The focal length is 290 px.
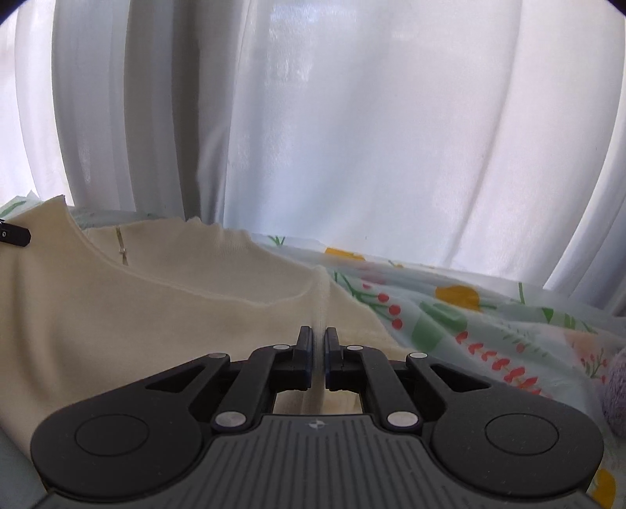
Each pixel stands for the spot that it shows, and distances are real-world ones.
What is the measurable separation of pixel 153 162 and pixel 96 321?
0.28 meters

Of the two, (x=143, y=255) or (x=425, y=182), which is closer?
(x=143, y=255)

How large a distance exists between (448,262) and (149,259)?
39.8 centimetres

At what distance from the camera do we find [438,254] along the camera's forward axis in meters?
0.39

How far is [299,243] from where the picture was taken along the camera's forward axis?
0.41m

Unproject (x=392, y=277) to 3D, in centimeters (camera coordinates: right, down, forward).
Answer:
(9.5, 1.4, 36.3)

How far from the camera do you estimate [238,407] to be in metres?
0.06

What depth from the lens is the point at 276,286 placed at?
0.963 ft

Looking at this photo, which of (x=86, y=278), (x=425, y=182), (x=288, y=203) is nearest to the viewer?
(x=86, y=278)

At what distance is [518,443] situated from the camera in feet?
0.13

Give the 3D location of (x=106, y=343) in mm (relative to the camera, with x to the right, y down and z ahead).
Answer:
(-132, 48, 144)

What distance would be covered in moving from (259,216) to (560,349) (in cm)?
42.4

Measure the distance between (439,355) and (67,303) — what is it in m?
0.31

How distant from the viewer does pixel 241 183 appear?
371mm

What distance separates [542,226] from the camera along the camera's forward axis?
311 mm

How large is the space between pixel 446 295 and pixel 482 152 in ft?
0.60

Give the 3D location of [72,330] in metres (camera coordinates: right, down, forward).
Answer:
(-0.160, 0.042, 0.138)

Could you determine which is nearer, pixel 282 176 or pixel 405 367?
pixel 405 367

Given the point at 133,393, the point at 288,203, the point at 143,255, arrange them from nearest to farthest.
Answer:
the point at 133,393
the point at 143,255
the point at 288,203

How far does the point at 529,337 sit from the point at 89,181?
680 mm

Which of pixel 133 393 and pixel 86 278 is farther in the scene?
pixel 86 278

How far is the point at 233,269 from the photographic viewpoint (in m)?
0.30

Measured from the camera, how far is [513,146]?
0.887 feet
